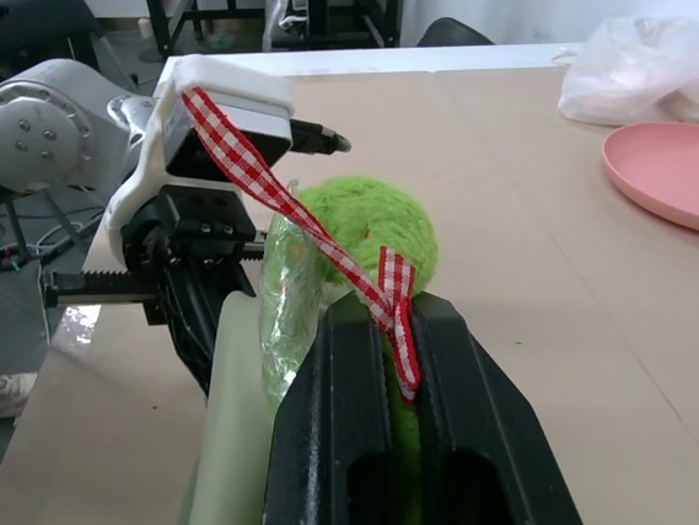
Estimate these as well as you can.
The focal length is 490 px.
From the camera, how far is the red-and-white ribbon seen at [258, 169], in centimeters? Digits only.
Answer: 9.9
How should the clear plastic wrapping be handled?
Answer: Handle it gently, since thin plastic can crumple or tear easily.
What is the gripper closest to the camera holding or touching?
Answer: A red and white checked ribbon
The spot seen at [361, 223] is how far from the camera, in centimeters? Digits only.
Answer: 10.0
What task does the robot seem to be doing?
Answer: Pulling or tying a ribbon
